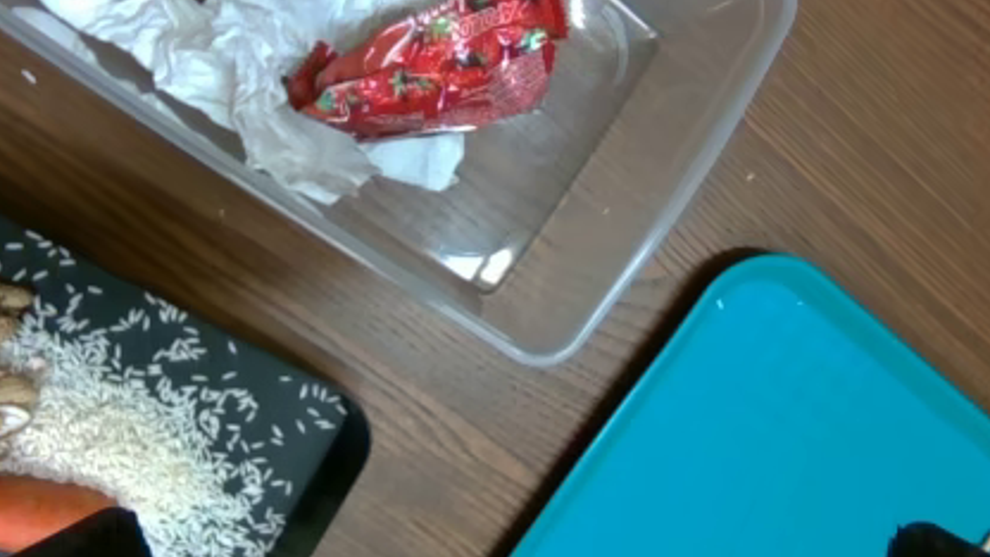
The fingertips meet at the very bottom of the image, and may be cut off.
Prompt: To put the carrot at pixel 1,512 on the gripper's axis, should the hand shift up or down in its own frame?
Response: down

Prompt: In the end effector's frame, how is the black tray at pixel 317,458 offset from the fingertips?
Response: left: 0.097 m, down: 0.167 m and forward: 0.222 m

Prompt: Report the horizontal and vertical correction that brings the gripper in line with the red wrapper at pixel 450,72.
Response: left: 0.028 m and up: 0.010 m

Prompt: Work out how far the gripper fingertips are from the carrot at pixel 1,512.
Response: 0.319 m

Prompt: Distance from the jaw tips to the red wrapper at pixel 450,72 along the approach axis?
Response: 0.242 m

